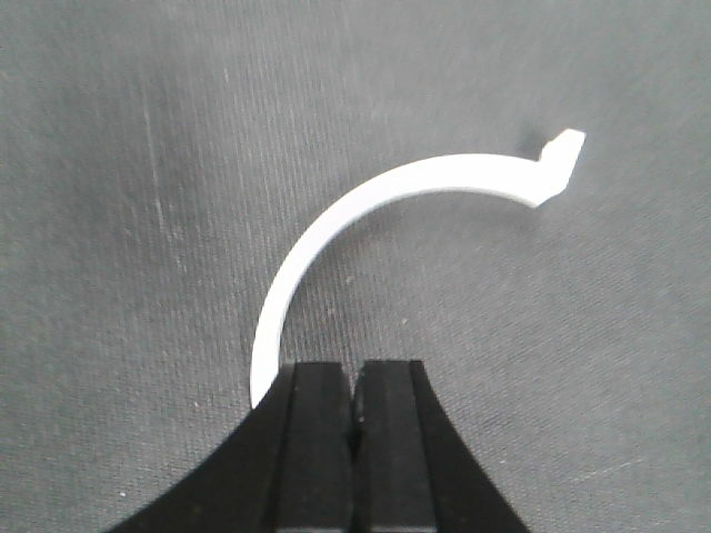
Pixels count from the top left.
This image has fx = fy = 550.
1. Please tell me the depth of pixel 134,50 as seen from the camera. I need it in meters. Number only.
0.227
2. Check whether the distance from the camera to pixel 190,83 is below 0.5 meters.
yes
